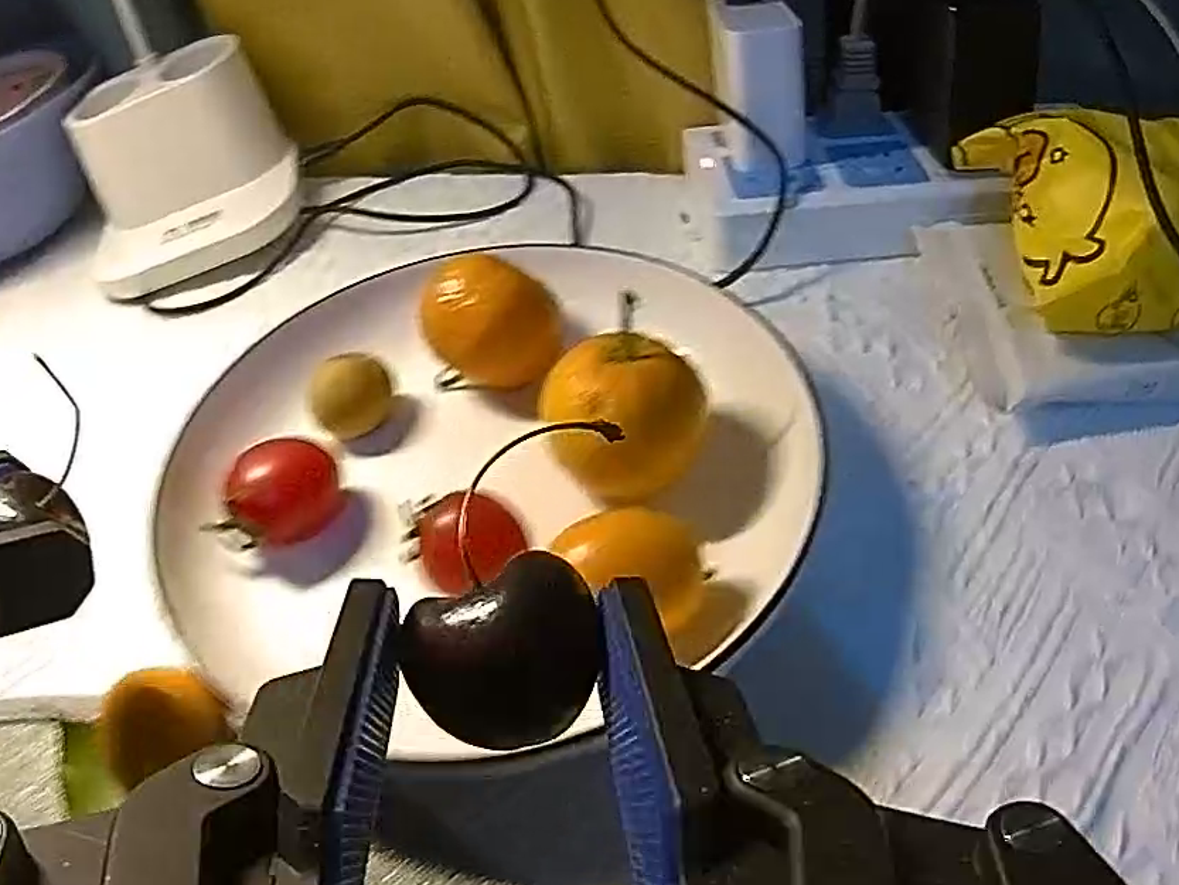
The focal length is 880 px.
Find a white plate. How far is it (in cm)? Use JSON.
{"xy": [251, 620], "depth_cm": 21.5}
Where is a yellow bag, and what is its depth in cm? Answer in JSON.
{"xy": [1100, 262], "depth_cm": 20.3}
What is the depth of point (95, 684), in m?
0.214
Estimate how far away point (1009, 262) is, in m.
0.250
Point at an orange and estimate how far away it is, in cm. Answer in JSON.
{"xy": [494, 326], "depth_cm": 24.6}
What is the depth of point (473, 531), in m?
0.199
